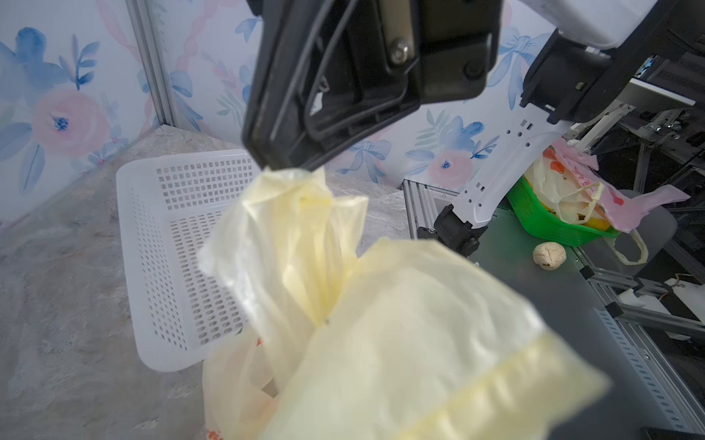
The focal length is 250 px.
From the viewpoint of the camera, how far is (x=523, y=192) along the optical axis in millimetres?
759

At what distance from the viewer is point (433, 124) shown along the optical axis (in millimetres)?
664

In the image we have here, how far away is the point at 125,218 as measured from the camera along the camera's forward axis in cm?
33.7

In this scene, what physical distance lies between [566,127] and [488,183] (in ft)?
0.385

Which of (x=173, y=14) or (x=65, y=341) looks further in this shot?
(x=173, y=14)

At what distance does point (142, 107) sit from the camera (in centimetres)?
60.7

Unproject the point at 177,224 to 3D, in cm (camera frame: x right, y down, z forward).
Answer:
(-32.1, 0.1, 46.6)

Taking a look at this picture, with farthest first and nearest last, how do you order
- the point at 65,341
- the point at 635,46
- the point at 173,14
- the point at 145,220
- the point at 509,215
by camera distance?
1. the point at 509,215
2. the point at 173,14
3. the point at 145,220
4. the point at 65,341
5. the point at 635,46

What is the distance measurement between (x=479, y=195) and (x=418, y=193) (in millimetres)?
303

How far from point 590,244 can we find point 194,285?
3.436 ft

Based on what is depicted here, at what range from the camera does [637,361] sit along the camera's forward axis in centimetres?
52.1

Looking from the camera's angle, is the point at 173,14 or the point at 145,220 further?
the point at 173,14

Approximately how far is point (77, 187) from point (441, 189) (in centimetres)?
86.9

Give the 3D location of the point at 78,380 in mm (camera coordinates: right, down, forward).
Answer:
(-322, 175, 295)

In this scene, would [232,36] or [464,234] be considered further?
[232,36]

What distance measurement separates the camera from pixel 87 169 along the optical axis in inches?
19.81

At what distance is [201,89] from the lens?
638 millimetres

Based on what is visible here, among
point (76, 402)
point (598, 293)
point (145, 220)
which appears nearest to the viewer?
point (76, 402)

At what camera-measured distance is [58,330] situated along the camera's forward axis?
32.0 centimetres

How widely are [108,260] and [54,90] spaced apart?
11.75 inches

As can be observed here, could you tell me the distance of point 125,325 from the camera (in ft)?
1.123

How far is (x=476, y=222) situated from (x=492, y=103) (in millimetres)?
365

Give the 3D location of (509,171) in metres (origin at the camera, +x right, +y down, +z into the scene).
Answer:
(0.255, -0.076, 0.387)
